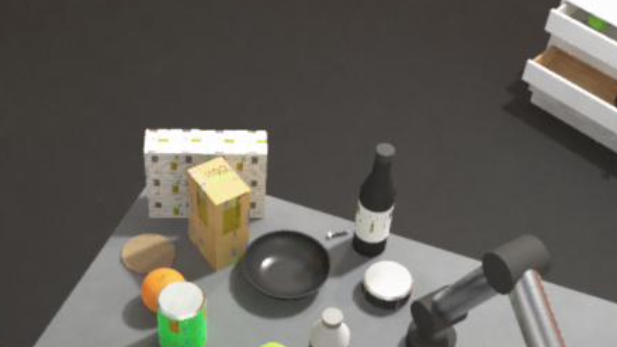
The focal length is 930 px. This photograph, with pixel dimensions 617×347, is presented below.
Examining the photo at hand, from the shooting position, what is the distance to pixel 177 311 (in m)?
1.38

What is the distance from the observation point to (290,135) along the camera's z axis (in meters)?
2.94

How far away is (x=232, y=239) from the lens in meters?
1.55

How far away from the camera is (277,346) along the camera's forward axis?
1.41m

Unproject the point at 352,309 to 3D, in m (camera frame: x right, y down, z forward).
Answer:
(0.073, 0.228, 1.543)

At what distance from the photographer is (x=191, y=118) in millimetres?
2966

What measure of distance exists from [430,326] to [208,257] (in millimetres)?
410

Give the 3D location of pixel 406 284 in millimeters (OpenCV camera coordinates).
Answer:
(165, 186, 1545)

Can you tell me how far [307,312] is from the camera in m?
1.53

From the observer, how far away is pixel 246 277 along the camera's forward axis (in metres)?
1.53

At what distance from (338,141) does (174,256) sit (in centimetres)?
140.1

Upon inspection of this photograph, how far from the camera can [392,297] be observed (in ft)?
5.00

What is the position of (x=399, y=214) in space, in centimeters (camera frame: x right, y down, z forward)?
(26.9, 12.0, 272.7)

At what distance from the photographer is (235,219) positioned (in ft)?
4.99
